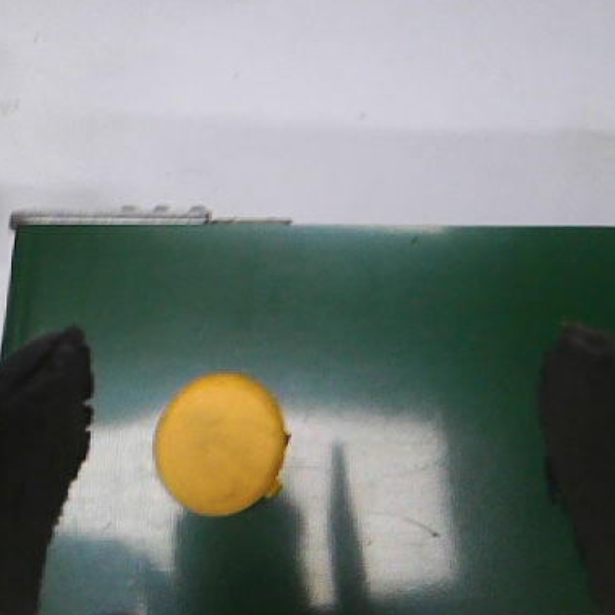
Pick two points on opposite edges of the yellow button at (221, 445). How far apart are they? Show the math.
True span ~ 3.4 cm
Edge pixels: (189, 382), (251, 505)
Apparent span = sqrt((251 - 189)**2 + (505 - 382)**2) = 138 px
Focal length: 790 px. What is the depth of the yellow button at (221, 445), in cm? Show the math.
Distance = focal length * true span / apparent span = 790 * 3.4 / 138 = 19.5 cm
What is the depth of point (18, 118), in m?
0.402
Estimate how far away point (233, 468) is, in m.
0.198
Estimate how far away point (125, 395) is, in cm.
29.8
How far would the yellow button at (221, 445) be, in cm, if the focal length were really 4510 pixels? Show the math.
Distance = focal length * true span / apparent span = 4510 * 3.4 / 138 = 111.1 cm
